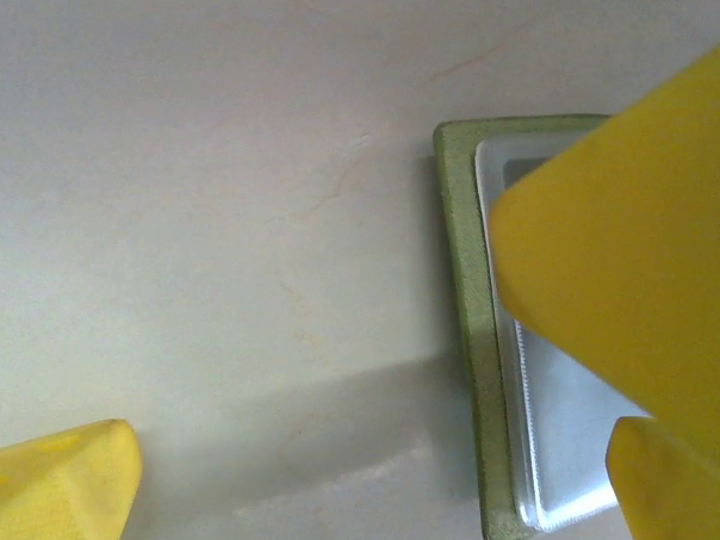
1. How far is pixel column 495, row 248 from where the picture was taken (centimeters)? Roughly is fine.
11 centimeters
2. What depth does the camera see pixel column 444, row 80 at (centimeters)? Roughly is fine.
12 centimeters
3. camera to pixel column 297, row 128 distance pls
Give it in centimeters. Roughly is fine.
11 centimeters
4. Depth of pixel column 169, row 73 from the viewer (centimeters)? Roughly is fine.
10 centimeters
